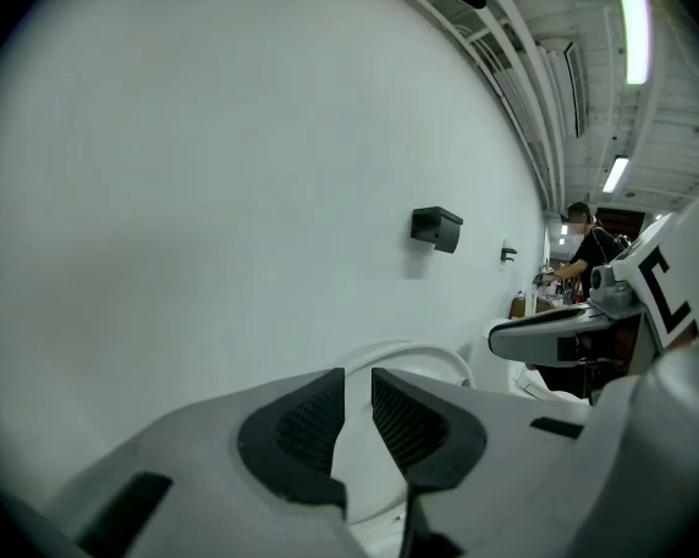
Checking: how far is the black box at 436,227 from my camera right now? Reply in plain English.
52.7 centimeters, roughly.
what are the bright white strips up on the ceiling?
ceiling lights
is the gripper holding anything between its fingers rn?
no, nothing gripped
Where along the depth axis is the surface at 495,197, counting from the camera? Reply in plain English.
That's 99.2 centimeters.
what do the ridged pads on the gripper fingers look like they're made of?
black rubber or plastic
